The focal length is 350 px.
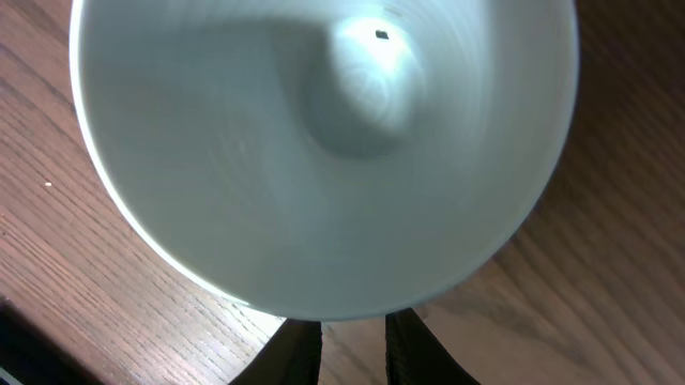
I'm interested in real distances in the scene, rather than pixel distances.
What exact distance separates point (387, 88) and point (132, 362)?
19.6 cm

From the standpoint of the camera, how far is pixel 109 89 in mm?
66

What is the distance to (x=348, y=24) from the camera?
12.3 cm

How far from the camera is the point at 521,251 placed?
0.14 meters

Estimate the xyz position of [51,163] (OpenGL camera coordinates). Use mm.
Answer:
(-138, 14, -162)

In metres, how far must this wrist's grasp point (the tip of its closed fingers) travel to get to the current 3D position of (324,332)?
0.08

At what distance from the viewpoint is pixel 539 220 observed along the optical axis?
135mm

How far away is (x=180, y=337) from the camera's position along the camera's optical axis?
0.585 ft

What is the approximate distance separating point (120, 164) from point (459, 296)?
0.438 feet

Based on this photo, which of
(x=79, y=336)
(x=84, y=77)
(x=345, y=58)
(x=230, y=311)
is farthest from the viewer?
(x=79, y=336)

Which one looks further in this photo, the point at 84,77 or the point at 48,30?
the point at 48,30

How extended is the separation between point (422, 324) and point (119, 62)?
0.08 m

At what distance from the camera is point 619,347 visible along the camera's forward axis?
5.66 inches

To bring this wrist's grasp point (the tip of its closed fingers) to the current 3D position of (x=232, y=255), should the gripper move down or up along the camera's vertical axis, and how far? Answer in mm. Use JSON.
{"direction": "up", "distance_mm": 21}

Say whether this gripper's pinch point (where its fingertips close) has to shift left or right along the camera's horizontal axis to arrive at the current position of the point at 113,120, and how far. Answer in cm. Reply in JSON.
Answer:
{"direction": "left", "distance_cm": 4.3}

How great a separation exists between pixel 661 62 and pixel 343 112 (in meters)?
0.11

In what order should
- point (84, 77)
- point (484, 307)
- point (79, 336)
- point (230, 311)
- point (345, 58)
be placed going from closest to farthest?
point (84, 77) < point (345, 58) < point (484, 307) < point (230, 311) < point (79, 336)

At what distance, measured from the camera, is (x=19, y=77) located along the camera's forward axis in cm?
15.2

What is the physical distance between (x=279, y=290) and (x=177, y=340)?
149 mm

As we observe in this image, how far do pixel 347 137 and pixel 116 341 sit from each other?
0.556 feet

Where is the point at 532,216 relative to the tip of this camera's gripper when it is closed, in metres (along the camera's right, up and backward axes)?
(0.074, 0.025, -0.040)

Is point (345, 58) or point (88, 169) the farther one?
point (88, 169)

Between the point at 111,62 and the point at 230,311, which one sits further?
the point at 230,311

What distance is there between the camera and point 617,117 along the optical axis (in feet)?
0.40

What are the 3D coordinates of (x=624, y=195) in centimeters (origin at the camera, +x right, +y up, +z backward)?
(10.4, -0.1, -12.8)

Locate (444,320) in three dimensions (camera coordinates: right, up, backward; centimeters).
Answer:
(4.4, -5.6, -15.2)

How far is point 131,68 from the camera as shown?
0.230 feet
